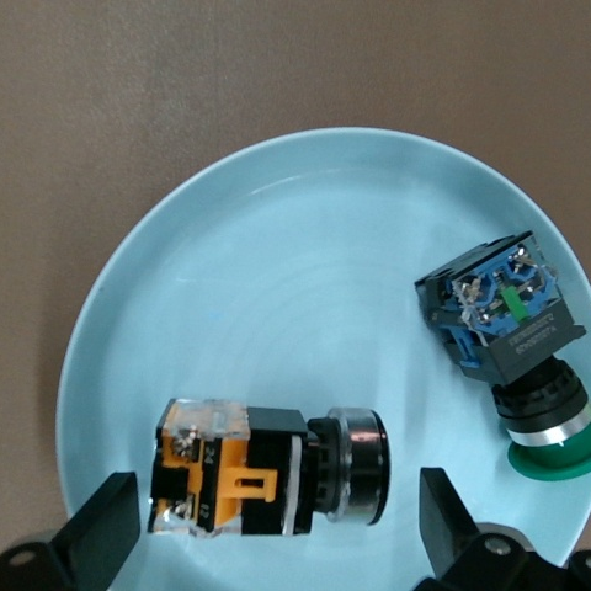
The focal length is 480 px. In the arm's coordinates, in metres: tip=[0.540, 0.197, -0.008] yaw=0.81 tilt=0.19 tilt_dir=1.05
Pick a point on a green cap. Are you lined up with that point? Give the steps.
Green cap: pixel (566, 453)
Going straight down, the gripper lands at: (281, 480)
Error right in the image ≈ 0.094 m
Error up in the image ≈ 0.010 m
Image right, in the arm's axes = (cos(yaw), sin(yaw)) = (cos(0.81), sin(0.81)) = (0.689, 0.724)
Image up, in the arm's axes = (-sin(yaw), cos(yaw)) = (-0.724, 0.689)
Move = error right × image right + error up × image up = 0.094 × (0.689, 0.724) + 0.010 × (-0.724, 0.689) = (0.058, 0.075) m
New position = tip + move = (0.540, 0.197) + (0.058, 0.075) = (0.598, 0.272) m
Distance to move = √(0.058² + 0.075²) = 0.095 m
Lined up (within 0.02 m)? 0.095 ≥ 0.02, so no
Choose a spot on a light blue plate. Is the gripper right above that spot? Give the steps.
Light blue plate: pixel (282, 270)
Going straight down, the gripper lands at: (281, 480)
Error right in the image ≈ 0.002 m
Error up in the image ≈ 0.073 m
Image right, in the arm's axes = (cos(yaw), sin(yaw)) = (cos(0.81), sin(0.81)) = (0.689, 0.724)
Image up, in the arm's axes = (-sin(yaw), cos(yaw)) = (-0.724, 0.689)
Move = error right × image right + error up × image up = 0.002 × (0.689, 0.724) + 0.073 × (-0.724, 0.689) = (-0.051, 0.052) m
New position = tip + move = (0.540, 0.197) + (-0.051, 0.052) = (0.489, 0.249) m
Distance to move = √((-0.051)² + 0.052²) = 0.073 m
Lined up (within 0.02 m)? 0.073 ≥ 0.02, so no
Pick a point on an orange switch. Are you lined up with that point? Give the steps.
Orange switch: pixel (265, 473)
Going straight down, the gripper lands at: (281, 480)
Error right in the image ≈ -0.008 m
Error up in the image ≈ 0.017 m
Image right, in the arm's axes = (cos(yaw), sin(yaw)) = (cos(0.81), sin(0.81)) = (0.689, 0.724)
Image up, in the arm's axes = (-sin(yaw), cos(yaw)) = (-0.724, 0.689)
Move = error right × image right + error up × image up = -0.008 × (0.689, 0.724) + 0.017 × (-0.724, 0.689) = (-0.018, 0.006) m
New position = tip + move = (0.540, 0.197) + (-0.018, 0.006) = (0.522, 0.203) m
Distance to move = √((-0.018)² + 0.006²) = 0.019 m
Lined up (within 0.02 m)? 0.019 < 0.02, so yes
